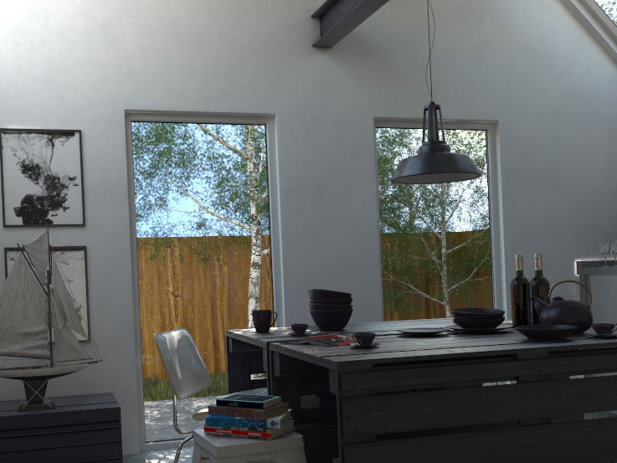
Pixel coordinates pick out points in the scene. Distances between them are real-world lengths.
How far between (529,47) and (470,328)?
2.98 metres

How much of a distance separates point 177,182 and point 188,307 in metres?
0.81

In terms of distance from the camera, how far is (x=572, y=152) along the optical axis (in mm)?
5614

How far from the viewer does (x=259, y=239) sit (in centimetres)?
484

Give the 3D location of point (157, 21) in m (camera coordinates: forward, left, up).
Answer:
(4.61, 0.93, 1.31)

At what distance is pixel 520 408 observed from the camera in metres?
2.61

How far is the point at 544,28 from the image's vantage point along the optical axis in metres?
5.59

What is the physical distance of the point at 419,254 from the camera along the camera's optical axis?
5217 mm

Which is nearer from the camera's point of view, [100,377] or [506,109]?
[100,377]

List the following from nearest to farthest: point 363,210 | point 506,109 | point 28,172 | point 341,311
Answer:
point 341,311, point 28,172, point 363,210, point 506,109

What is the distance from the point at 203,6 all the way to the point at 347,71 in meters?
1.04

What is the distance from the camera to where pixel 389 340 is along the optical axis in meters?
3.08

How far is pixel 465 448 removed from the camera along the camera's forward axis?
2.53 meters

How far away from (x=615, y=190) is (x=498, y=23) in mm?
1538

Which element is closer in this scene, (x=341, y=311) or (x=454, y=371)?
(x=454, y=371)

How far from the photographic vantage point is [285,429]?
2.67m

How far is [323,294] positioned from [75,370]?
1.42 m

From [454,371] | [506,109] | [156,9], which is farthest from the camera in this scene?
[506,109]

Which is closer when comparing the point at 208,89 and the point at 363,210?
the point at 208,89

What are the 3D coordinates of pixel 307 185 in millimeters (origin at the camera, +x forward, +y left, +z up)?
(4882, 8, 302)

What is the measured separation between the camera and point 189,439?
11.5ft

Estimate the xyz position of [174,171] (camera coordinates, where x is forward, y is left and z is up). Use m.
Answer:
(4.68, 0.86, 0.39)

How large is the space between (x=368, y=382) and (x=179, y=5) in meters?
3.12
